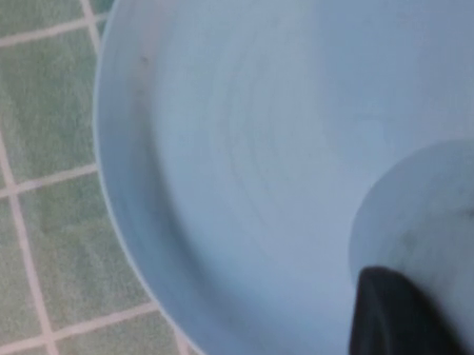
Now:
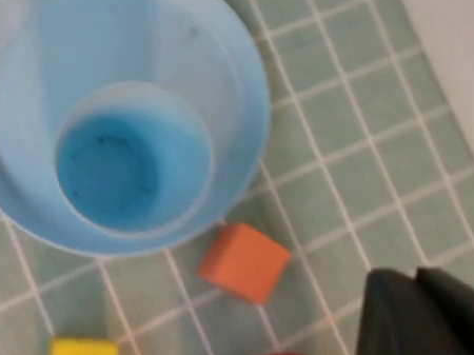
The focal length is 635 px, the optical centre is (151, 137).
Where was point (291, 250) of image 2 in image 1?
out of view
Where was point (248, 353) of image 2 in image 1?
out of view
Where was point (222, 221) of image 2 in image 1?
out of view
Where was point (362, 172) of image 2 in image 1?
out of view
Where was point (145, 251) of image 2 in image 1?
out of view
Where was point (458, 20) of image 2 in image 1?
out of view
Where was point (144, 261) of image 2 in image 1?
out of view
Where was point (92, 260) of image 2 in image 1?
out of view
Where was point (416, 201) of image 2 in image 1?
out of view
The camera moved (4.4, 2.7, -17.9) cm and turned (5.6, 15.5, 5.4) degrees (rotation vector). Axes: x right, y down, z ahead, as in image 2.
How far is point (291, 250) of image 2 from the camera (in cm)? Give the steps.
Match in image 1: out of view, so can't triangulate
Depth by eye ~ 40.9 cm
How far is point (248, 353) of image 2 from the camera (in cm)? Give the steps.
Match in image 1: out of view, so can't triangulate
Depth by eye ~ 39.0 cm
